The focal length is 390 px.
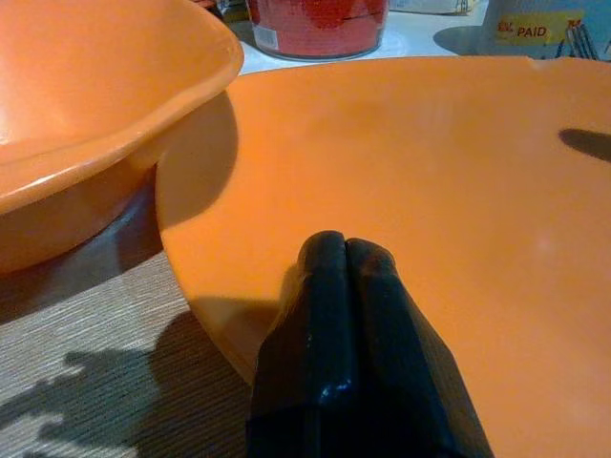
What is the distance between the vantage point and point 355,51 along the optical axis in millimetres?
280

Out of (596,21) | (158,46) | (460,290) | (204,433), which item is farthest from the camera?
(596,21)

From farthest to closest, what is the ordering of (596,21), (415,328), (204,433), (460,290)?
(596,21) > (460,290) > (204,433) > (415,328)

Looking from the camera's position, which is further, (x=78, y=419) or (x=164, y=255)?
(x=164, y=255)

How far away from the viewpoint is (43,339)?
10.6 centimetres

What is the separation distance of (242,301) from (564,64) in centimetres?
23.3

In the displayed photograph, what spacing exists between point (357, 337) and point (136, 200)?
0.384 ft

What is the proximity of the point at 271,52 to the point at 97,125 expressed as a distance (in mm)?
155

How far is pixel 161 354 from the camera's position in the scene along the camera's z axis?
103mm

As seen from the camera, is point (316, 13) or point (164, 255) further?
point (316, 13)

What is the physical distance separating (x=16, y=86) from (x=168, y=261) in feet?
0.408

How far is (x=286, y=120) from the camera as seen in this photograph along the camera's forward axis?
0.187m

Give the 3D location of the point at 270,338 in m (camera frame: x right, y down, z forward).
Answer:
(-0.007, 0.020, 0.071)

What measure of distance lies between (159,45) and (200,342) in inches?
5.08

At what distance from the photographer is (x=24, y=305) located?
0.375ft

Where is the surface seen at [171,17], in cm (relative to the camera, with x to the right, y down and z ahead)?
(-6.1, -9.1, 16.7)

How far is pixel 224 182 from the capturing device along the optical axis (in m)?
0.150

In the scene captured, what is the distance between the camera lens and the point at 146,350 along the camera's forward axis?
0.340ft

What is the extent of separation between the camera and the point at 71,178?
0.074 metres

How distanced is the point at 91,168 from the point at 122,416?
2.35 inches

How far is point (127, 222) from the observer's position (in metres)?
0.139

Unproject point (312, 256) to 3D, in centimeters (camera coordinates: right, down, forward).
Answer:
(0.0, 0.6, 8.7)

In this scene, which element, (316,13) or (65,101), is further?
(316,13)
